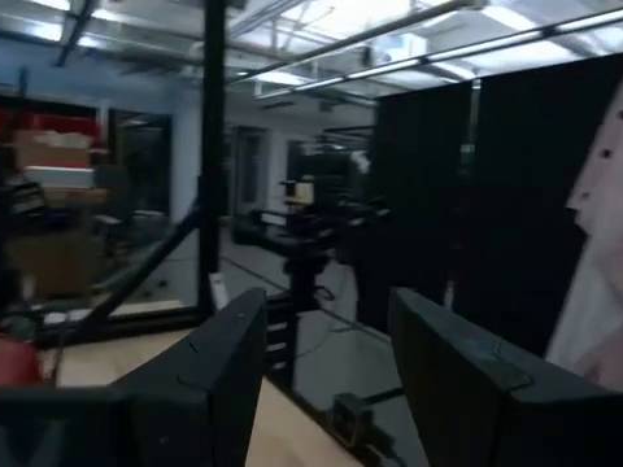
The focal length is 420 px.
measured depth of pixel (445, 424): 78mm
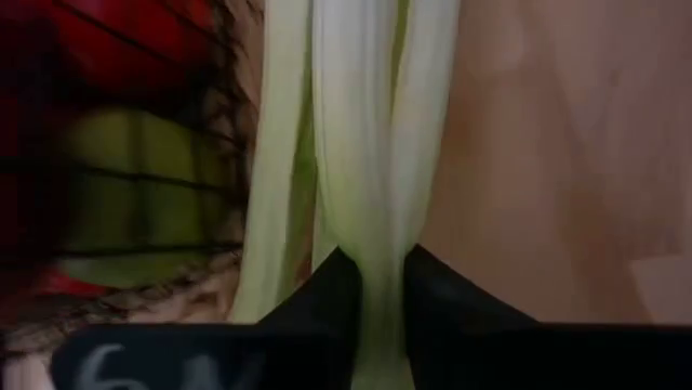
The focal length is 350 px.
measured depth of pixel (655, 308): 108mm
